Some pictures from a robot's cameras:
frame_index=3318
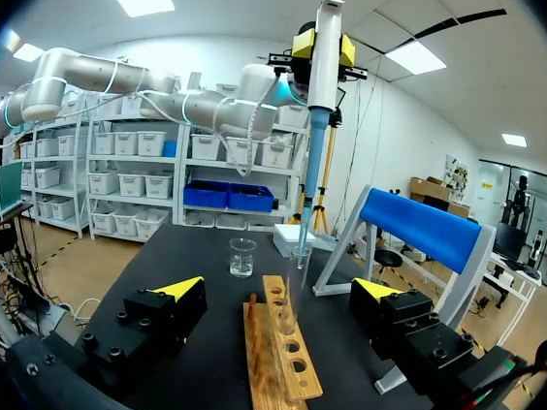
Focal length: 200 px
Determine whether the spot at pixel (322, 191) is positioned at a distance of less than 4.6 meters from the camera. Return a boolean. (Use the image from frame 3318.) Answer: true
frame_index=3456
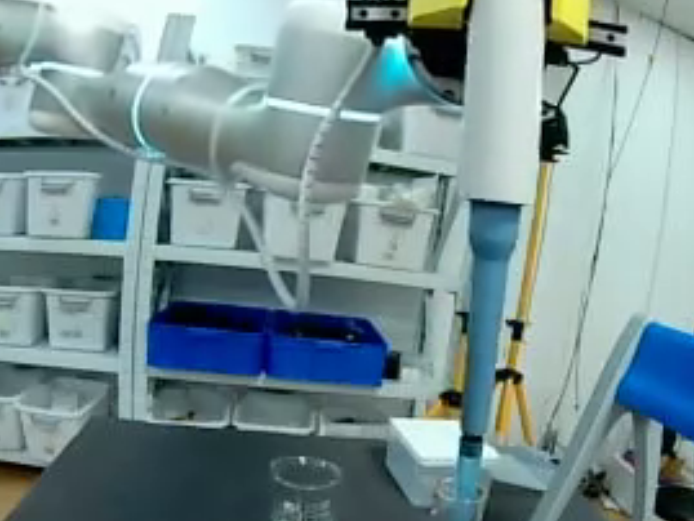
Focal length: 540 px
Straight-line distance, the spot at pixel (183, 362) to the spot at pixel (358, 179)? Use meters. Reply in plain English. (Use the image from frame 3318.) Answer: Around 2.86 meters.
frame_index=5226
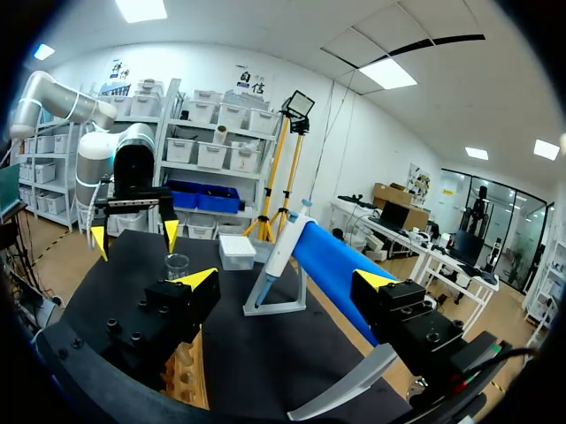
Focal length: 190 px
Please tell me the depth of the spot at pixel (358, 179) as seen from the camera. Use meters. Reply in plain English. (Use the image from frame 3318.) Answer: I'd say 2.68 meters.
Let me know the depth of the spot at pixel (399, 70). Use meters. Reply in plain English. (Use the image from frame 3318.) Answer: Estimated at 1.95 meters.
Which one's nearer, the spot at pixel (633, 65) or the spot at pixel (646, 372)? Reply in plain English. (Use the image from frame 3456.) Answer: Looks like the spot at pixel (646, 372).
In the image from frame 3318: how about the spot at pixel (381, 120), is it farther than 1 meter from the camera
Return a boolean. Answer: true
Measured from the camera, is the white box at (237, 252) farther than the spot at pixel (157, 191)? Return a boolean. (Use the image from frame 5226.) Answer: true
